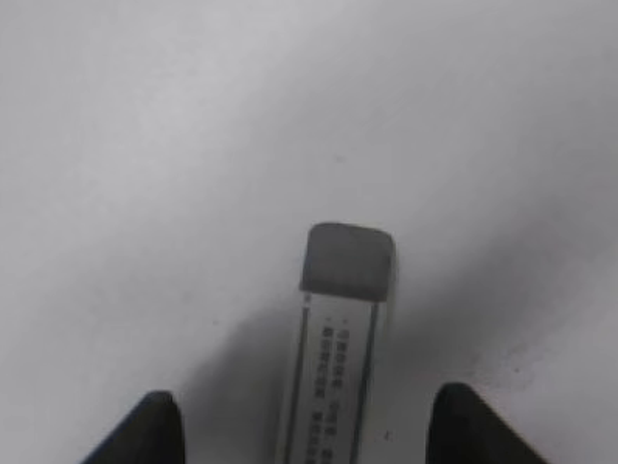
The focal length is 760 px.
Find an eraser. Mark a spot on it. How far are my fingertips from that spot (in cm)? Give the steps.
Where the fingertips would meet: at (308, 449), depth ≈ 12.1 cm
Eraser: at (348, 267), depth ≈ 13.3 cm
Forward = object depth − fingertip depth = 13.3 − 12.1 = 1.2 cm
Right of the fingertips ≈ 0.7 cm
Down from the fingertips ≈ -2.9 cm
Total distance = √(forward² + right² + down²) = √(1.2² + 0.7² + (-2.9)²) = 3.2 cm
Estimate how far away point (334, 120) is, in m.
0.130
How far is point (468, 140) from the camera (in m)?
0.128
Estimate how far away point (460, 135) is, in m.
0.128
